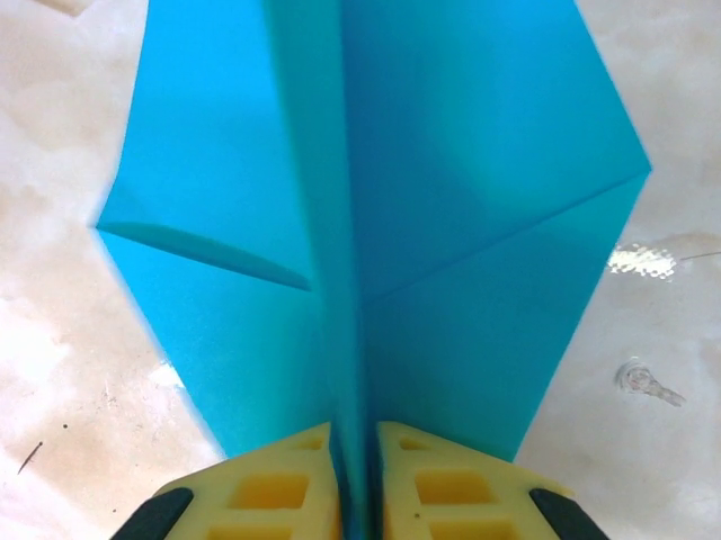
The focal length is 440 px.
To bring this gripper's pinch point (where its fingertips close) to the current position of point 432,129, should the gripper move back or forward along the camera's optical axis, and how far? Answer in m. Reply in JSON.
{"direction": "back", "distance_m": 0.017}

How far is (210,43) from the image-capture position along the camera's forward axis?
0.08 meters

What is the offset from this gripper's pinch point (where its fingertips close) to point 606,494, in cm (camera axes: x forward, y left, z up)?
(0.0, -5.2, -1.2)

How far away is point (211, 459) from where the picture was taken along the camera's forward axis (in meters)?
0.10

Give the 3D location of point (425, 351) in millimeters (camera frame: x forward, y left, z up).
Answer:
(85, -12, -15)

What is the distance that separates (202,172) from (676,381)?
10.2cm

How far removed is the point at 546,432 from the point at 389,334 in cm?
4.1

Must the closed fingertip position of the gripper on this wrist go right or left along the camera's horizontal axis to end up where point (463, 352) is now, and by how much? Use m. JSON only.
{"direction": "right", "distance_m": 0.019}

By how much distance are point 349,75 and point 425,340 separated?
0.05 m

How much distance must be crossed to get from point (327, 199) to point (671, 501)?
0.10 metres

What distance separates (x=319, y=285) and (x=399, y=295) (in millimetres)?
15

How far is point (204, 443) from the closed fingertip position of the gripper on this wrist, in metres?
0.04

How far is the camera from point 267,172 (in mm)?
80

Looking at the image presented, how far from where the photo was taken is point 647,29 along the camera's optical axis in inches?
3.11

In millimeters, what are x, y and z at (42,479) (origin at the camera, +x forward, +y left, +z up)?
(111, 81, -52)

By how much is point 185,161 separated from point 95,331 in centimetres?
4.9

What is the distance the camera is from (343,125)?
0.08 meters

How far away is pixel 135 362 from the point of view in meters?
0.10

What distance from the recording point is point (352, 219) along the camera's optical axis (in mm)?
82

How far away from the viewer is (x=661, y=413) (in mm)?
90

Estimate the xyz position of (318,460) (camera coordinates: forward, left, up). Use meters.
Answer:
(0.072, 0.007, -0.030)

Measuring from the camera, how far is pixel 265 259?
3.23 inches
